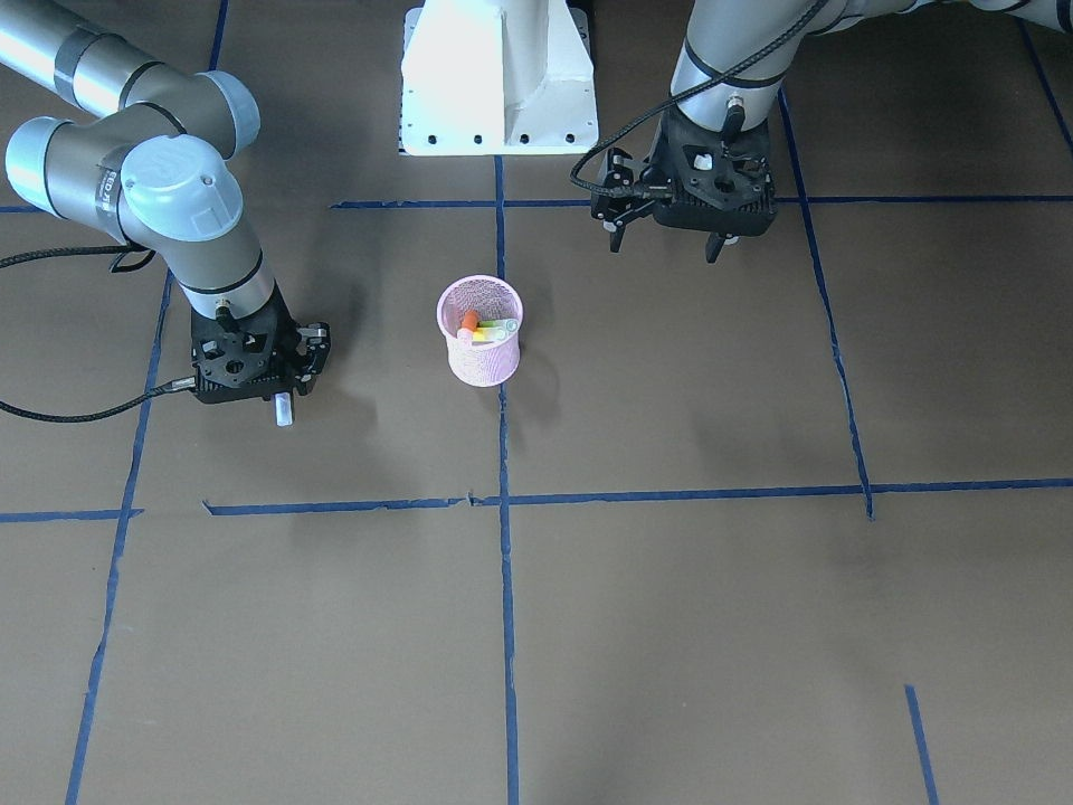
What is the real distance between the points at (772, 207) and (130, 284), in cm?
76.4
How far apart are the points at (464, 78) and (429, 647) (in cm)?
73.3
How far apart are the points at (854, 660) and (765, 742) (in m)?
0.126
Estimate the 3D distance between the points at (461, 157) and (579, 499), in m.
0.495
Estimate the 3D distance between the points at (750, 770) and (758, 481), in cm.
29.2
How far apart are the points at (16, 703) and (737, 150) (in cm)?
81.1
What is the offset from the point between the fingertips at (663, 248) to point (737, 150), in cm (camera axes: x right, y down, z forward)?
2.9, -3.4, -17.3
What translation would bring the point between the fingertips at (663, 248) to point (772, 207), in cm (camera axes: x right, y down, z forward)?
5.4, 0.7, -17.4
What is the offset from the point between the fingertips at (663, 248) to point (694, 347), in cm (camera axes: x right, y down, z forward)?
6.5, 7.6, 20.1
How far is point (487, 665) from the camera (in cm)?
76.7
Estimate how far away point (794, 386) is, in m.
0.912
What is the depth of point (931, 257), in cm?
99.4
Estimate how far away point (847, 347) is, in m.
0.930
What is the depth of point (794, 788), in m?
0.729
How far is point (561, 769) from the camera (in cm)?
72.7
